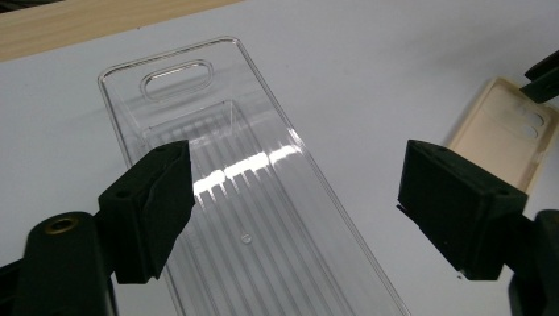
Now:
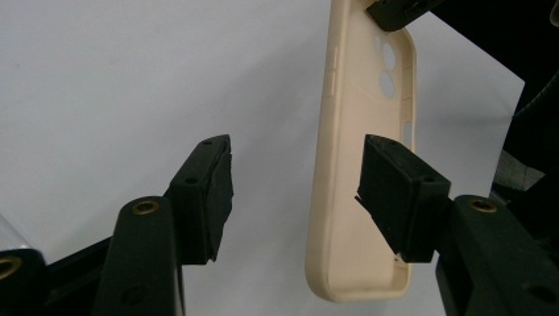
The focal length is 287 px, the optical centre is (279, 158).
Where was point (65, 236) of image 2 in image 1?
[308, 193]
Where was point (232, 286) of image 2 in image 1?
[422, 275]
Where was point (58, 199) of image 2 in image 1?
[306, 166]
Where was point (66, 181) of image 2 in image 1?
[311, 154]
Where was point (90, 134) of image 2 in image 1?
[328, 125]
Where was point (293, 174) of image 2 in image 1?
hidden
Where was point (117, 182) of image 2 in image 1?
[344, 165]
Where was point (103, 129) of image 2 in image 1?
[336, 123]
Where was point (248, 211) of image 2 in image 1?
hidden
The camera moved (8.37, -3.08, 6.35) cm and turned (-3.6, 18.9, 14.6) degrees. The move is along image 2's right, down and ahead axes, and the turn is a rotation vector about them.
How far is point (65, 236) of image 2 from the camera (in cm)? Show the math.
Match in image 1: (308, 193)
Lens distortion: small
Corrected for the turn = (308, 193) rotated by (3.6, -18.9, -14.6) degrees = (219, 179)
Disparity in x = 219 − 65 = 154 px
Pixels from centre = 219 − 279 = -60 px
Depth = (focal length × move right − pixels from centre × move ahead) / disparity = (287 × 8.37 − (-60) × 6.35) / 154 = (2402.19 − (-381)) / 154 = 2783.19 / 154 = 18.1 cm
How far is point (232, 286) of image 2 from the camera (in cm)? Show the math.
Match in image 1: (422, 275)
Lens distortion: small
Corrected for the turn = (422, 275) rotated by (3.6, -18.9, -14.6) degrees = (335, 220)
Disparity in x = 335 − 232 = 103 px
Pixels from centre = 335 − 279 = 56 px
Depth = (focal length × move right − pixels from centre × move ahead) / disparity = (287 × 8.37 − 56 × 6.35) / 103 = (2402.19 − 355.6) / 103 = 2046.59 / 103 = 19.9 cm
